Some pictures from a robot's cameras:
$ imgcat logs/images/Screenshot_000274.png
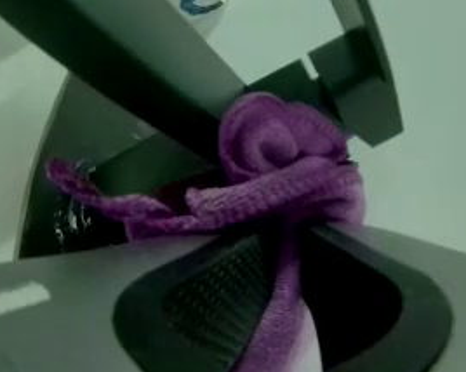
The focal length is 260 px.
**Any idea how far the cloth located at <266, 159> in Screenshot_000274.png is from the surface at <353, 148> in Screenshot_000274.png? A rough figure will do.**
approximately 79 mm

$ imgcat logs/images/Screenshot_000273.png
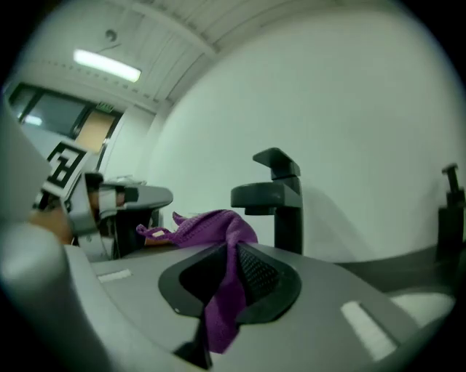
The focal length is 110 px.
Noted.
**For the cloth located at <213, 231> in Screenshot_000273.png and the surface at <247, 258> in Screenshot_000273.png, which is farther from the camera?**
the cloth located at <213, 231> in Screenshot_000273.png

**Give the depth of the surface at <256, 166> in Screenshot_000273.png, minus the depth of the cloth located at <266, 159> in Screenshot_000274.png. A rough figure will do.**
181 mm

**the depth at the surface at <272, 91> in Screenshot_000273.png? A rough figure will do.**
approximately 297 mm

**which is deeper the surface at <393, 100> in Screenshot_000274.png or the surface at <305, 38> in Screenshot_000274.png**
the surface at <305, 38> in Screenshot_000274.png

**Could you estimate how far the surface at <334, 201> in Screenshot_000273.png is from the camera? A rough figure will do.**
approximately 158 mm

